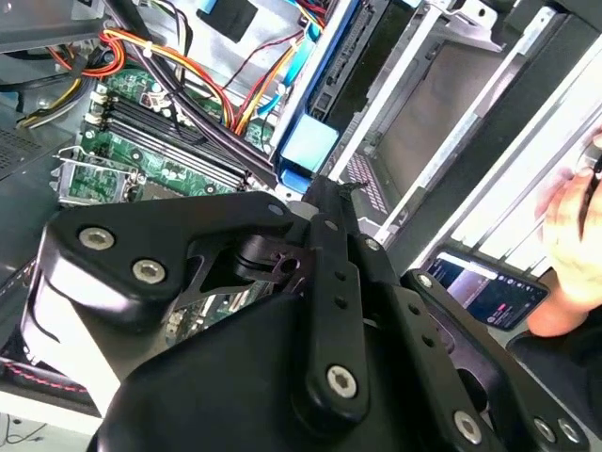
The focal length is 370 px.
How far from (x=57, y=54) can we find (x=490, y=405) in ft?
1.09

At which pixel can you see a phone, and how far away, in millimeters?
(483, 287), 438 millimeters

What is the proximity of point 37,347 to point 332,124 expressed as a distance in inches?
6.31

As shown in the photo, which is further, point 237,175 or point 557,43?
point 237,175

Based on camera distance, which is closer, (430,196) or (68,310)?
(68,310)

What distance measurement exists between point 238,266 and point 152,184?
0.942ft

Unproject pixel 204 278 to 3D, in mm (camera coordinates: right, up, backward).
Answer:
(-26, -15, -102)

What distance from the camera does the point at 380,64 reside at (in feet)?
0.60

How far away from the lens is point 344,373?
6.6cm

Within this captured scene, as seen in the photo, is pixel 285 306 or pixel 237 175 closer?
pixel 285 306

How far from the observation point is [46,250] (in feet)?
0.22

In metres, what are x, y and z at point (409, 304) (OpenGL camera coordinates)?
(0.028, -0.021, -0.095)

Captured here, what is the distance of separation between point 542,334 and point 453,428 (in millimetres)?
610

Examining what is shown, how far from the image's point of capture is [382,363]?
0.08 meters

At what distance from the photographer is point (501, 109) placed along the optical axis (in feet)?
0.57

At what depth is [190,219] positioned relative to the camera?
0.295 ft

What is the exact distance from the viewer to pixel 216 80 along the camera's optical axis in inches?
13.14

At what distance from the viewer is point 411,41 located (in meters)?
0.18
